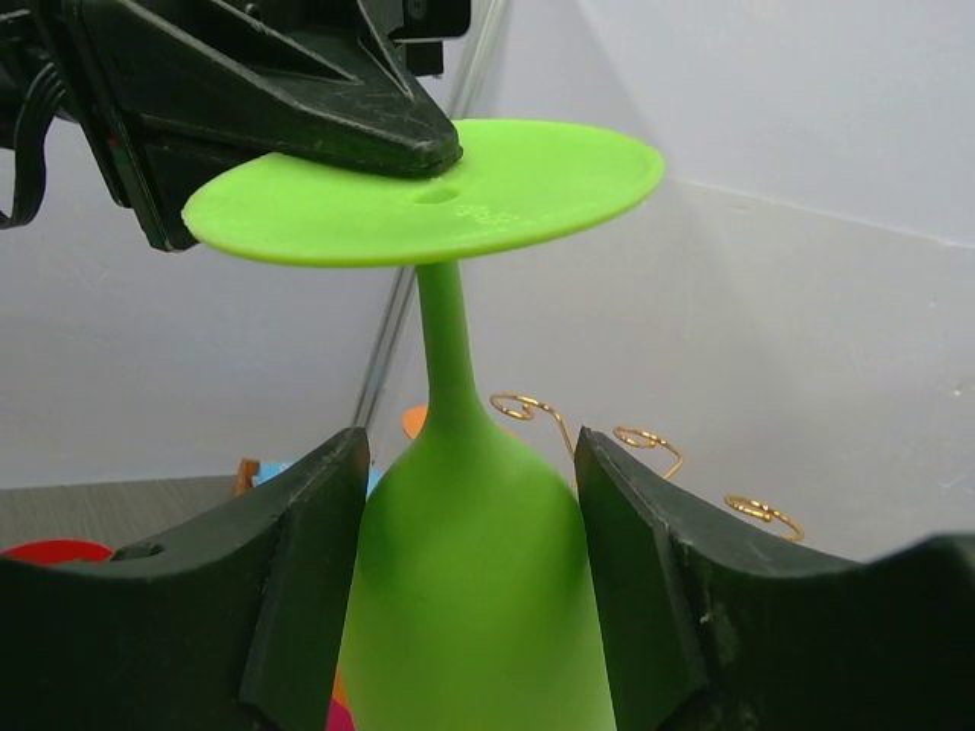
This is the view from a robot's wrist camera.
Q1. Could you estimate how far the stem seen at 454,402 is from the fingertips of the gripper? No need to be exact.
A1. ~3 centimeters

